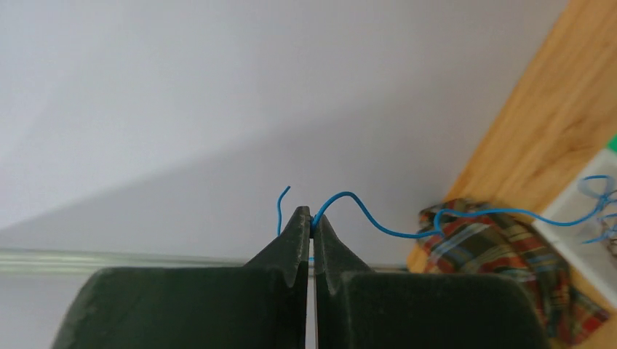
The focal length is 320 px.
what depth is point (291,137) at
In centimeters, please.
52.9
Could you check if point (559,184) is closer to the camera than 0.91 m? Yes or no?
yes
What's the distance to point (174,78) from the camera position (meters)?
0.442
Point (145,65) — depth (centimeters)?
42.4
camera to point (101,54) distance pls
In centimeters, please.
40.8
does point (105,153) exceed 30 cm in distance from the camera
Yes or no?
yes
